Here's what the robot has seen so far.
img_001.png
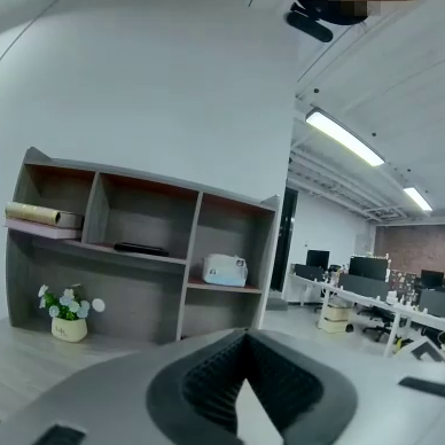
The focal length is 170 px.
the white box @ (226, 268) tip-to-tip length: 13.9 centimetres
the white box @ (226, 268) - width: 9.5 centimetres
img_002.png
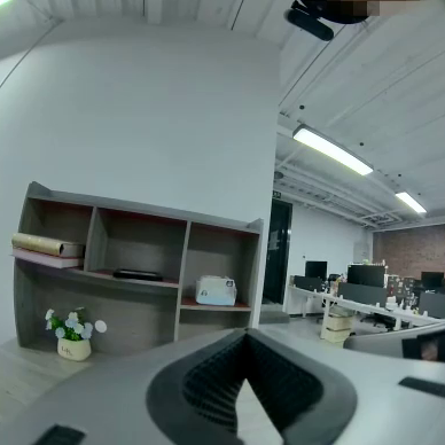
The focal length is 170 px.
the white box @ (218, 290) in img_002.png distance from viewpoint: 57.4 centimetres
